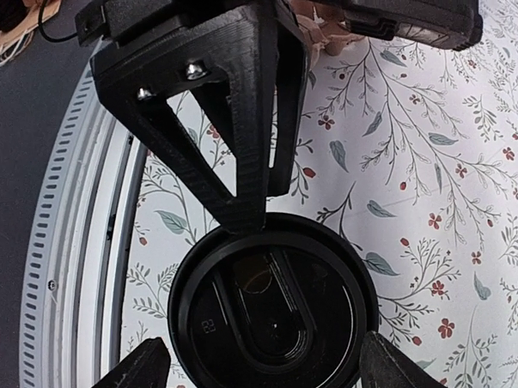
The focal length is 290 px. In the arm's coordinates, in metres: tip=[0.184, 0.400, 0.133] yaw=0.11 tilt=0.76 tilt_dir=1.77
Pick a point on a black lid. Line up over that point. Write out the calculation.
Black lid: pixel (272, 306)
Going straight down, the gripper lands at: (264, 348)
Error right in the picture ~ 0.004 m
Error up in the picture ~ 0.017 m
Picture right, in the arm's axes = (cos(yaw), sin(yaw)) = (cos(0.11), sin(0.11)) = (0.994, 0.110)
Picture up, in the arm's axes = (-sin(yaw), cos(yaw)) = (-0.110, 0.994)
Move = error right * picture right + error up * picture up = 0.004 * (0.994, 0.110) + 0.017 * (-0.110, 0.994) = (0.002, 0.017) m
Target = tip + move = (0.184, 0.400) + (0.002, 0.017) = (0.186, 0.417) m
Length of the move = sqrt(0.002**2 + 0.017**2) = 0.017 m
Lined up before the move (within 0.02 m)? 0.017 < 0.02, so yes
